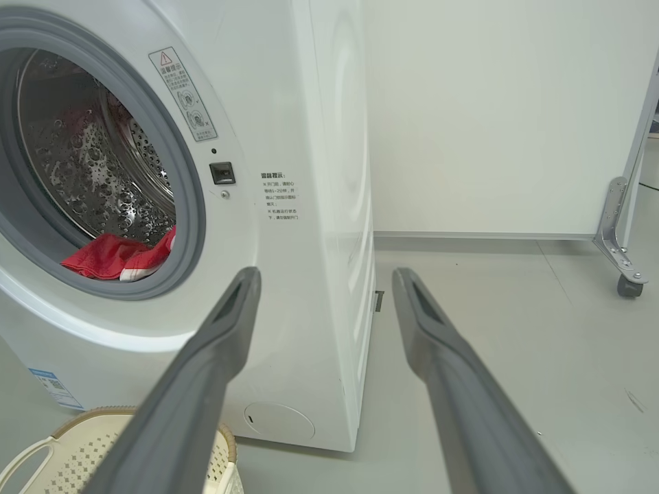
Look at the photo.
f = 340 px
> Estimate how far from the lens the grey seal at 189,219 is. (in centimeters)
Around 33.9 cm.
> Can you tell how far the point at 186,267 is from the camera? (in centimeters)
Around 37.7 cm.
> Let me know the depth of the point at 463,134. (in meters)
Around 0.808 m.
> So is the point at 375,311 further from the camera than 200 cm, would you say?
No.
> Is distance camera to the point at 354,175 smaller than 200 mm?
No.
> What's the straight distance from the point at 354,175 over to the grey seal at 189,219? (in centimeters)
Around 22.4 cm.
